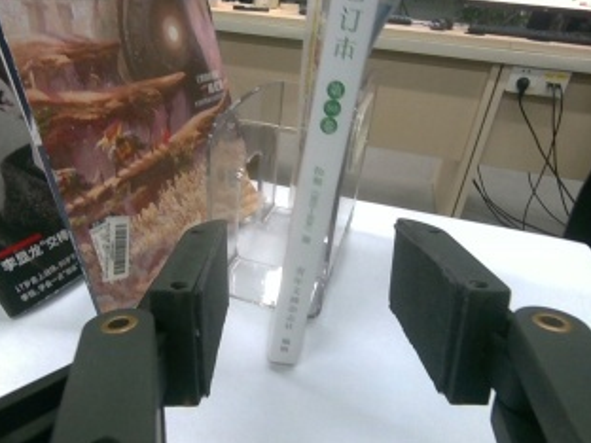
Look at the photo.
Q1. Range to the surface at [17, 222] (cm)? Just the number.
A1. 25.6

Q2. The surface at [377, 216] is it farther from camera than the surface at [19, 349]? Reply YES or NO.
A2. YES.

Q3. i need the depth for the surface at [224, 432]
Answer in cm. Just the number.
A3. 20.7

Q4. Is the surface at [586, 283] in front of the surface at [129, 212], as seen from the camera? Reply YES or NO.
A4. NO.

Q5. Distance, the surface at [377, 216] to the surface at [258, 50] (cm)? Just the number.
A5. 127.7

